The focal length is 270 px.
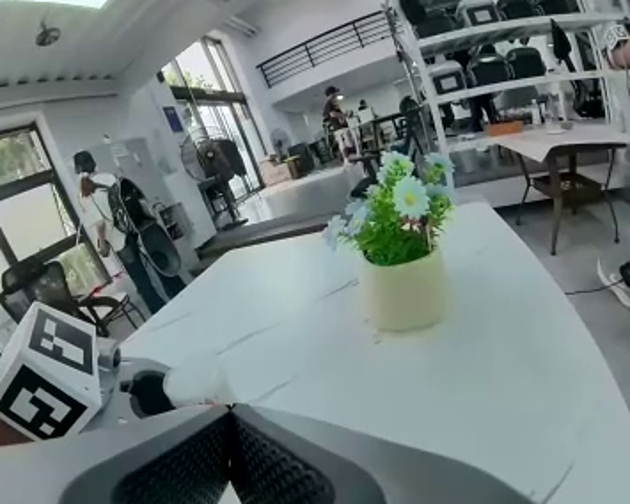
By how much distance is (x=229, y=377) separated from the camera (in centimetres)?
29.8

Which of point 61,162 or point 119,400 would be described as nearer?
point 119,400

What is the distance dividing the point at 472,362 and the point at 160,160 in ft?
13.682

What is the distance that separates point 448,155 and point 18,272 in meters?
3.227

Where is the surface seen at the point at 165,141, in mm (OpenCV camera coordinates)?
(-2191, -1781, 3536)

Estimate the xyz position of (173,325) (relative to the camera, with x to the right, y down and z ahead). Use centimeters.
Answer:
(-26.9, 14.3, 45.0)

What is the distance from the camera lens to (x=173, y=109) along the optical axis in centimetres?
379.6

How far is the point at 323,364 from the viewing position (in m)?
0.287

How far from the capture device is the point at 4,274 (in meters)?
0.992

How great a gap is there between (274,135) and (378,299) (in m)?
6.143

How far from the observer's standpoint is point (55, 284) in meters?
1.247

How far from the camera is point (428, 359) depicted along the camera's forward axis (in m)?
0.260

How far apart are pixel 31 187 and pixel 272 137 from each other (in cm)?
480.1

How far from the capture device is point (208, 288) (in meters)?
0.581

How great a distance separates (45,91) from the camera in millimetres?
1716

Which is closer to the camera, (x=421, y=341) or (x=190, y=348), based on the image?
(x=421, y=341)

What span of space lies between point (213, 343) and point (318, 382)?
192mm

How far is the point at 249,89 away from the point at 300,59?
1763 millimetres

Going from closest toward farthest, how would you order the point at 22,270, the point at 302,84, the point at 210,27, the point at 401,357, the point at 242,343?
the point at 401,357, the point at 242,343, the point at 22,270, the point at 210,27, the point at 302,84

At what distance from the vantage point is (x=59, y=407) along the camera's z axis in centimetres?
10.0

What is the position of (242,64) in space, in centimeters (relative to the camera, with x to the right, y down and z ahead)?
(-137.9, -422.5, 521.9)

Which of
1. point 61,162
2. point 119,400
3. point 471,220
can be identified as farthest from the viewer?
point 61,162

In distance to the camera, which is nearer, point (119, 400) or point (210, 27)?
point (119, 400)
